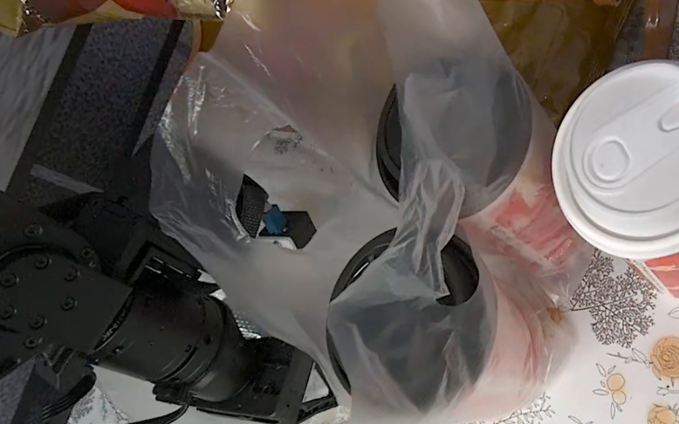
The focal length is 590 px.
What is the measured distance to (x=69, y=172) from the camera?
72.9cm

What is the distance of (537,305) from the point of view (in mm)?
399

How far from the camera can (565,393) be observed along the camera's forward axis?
392 mm

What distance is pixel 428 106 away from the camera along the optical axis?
237 millimetres

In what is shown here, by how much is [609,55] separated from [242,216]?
0.994ft

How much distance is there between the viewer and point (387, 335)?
235 mm

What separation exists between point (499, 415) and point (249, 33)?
0.916 feet

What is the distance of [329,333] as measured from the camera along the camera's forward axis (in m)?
0.228

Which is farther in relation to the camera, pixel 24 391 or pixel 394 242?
pixel 24 391

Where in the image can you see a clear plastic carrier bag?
(402,230)

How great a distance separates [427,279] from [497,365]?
0.094m

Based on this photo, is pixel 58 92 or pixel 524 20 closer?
pixel 524 20

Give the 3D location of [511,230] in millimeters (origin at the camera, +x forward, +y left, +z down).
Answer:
(334, -101, 10)

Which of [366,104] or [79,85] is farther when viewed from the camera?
[79,85]

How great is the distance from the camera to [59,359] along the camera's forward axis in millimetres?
302

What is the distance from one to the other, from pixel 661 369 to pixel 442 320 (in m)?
0.211

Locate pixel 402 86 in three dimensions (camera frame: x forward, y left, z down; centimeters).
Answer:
(23.4, -2.6, -4.5)

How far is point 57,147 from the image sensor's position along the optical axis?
0.717m
